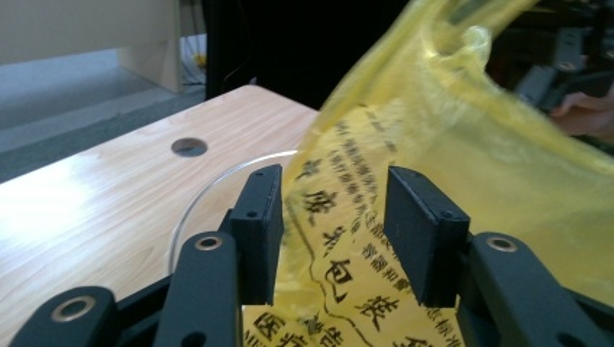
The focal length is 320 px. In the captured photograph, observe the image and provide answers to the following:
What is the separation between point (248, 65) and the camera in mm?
1644

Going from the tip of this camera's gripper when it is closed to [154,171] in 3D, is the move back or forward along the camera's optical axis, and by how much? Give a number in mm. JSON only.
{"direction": "forward", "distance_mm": 283}

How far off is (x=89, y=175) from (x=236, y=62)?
137.3 centimetres

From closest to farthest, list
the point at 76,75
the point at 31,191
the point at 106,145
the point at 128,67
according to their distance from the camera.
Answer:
the point at 31,191 < the point at 106,145 < the point at 76,75 < the point at 128,67

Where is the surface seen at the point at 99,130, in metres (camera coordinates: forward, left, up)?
(1.508, 1.003, 0.208)

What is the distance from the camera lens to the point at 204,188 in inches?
15.28

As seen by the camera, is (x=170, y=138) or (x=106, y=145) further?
(x=170, y=138)

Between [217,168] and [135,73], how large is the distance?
6.672 ft

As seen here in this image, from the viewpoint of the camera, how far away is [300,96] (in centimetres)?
155.2

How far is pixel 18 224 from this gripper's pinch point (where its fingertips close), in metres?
0.348

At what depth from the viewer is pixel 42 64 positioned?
75.06 inches

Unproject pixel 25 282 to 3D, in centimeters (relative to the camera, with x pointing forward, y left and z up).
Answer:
(26.1, 23.5, -9.1)

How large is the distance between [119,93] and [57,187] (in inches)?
68.72

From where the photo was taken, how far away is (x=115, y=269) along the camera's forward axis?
284 millimetres

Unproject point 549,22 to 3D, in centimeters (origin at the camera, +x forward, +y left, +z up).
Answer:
(18.0, -14.0, 8.8)

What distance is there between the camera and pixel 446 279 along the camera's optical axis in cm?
7.6

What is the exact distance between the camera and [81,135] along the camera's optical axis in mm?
1457

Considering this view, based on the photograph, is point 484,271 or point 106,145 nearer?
point 484,271

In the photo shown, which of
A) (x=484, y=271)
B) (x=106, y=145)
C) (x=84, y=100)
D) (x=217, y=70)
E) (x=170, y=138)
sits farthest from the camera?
(x=84, y=100)

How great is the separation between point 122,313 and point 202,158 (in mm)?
394

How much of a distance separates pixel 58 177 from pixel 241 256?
39.2 centimetres

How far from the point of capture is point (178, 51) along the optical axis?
1836 millimetres

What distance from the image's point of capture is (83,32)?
1.395 meters

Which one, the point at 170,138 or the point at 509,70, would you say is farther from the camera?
the point at 170,138

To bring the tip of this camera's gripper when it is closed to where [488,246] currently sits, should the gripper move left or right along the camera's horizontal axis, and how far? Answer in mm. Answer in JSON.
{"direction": "right", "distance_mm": 29}

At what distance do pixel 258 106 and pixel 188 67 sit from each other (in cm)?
170.8

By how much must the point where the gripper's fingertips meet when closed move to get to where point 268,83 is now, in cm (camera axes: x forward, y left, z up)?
(151.2, 20.7, 47.7)
